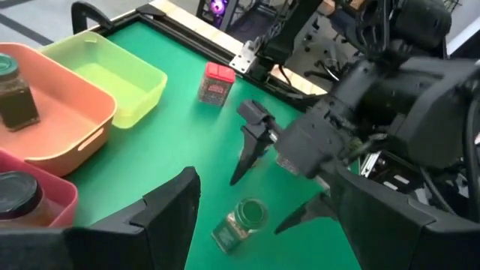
**Question:** Which half of the photo would you search to find the dark cap near [20, 190], left or right?
(A) right (B) left
**Answer:** B

**Question:** If the dark cap near [20, 190] got shoved toward the small jar near [245, 220], would it move to the right from the camera's view?
(A) no (B) yes
**Answer:** B

**Question:** Seen from the camera, to align the gripper with the dark-lidded jar near [19, 112], should I move the gripper right or left?
(A) left (B) right
**Answer:** A

**Question:** Shifting the dark-lidded jar near [19, 112] which way, right or left in the camera view, would widen the horizontal gap between it and the small jar near [245, 220]?
(A) right (B) left
**Answer:** B

